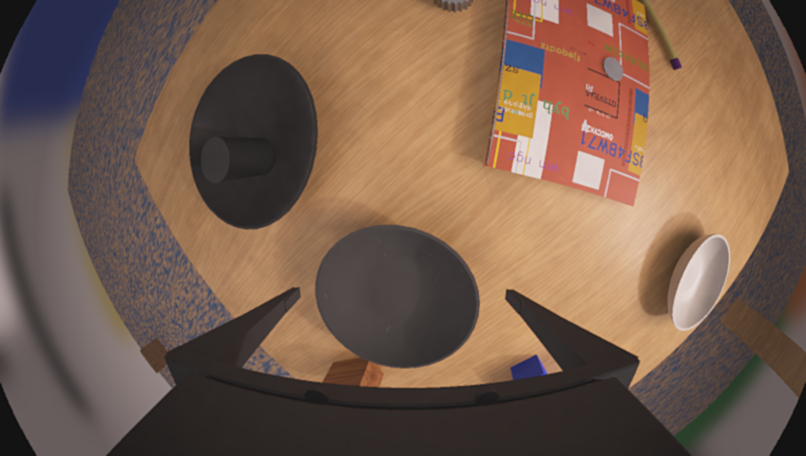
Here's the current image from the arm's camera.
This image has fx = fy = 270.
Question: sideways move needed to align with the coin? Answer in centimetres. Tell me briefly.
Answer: Best guess: 19.0 centimetres to the right.

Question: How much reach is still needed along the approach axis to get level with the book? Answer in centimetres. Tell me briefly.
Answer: It's 7.7 centimetres.

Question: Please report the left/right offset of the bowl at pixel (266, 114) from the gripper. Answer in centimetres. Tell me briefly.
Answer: For the bowl at pixel (266, 114): 14.3 centimetres to the left.

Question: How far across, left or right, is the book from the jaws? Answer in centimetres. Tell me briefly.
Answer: It's 14.5 centimetres to the right.

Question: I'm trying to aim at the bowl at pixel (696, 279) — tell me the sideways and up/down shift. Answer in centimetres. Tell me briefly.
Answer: Adjust 40.2 centimetres to the right and 5.1 centimetres down.

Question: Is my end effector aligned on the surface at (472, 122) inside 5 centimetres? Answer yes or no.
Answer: no

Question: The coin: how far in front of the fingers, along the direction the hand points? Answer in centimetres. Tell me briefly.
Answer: I'd say 6.5 centimetres.

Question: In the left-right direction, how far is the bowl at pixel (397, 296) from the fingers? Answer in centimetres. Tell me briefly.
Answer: It comes to 0.6 centimetres to the left.

